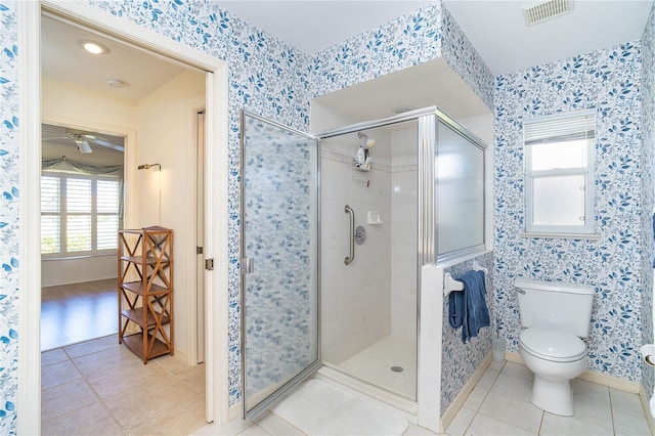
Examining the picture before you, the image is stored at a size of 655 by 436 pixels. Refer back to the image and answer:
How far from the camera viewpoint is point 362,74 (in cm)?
217

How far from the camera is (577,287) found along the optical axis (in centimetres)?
235

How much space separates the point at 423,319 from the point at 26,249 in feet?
6.29

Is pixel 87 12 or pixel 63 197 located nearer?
pixel 87 12

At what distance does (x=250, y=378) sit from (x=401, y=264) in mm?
1953

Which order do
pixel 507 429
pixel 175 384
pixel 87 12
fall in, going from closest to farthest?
pixel 87 12, pixel 507 429, pixel 175 384

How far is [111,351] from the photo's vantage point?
115 inches

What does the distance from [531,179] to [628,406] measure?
5.55ft

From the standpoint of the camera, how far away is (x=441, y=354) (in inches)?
71.2

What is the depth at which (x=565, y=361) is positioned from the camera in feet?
6.31

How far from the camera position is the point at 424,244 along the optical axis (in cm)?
191

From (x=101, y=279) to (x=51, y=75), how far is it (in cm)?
456

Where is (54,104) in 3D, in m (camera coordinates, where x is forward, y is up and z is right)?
(2.97, 1.06, -2.55)

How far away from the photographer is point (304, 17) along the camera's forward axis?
2004 mm

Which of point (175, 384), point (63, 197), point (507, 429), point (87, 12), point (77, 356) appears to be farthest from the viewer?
point (63, 197)

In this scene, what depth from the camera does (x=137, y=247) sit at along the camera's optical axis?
3.25m

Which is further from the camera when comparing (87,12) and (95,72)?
(95,72)

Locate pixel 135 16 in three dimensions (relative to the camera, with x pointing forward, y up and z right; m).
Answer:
(1.52, 0.96, -0.92)

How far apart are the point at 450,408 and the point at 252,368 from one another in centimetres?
123

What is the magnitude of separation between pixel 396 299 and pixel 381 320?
0.94ft

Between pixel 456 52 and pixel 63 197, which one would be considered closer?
pixel 456 52

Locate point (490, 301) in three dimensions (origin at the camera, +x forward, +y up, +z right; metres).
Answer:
(2.75, -0.72, 1.41)

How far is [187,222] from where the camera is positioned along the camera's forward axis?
270 cm
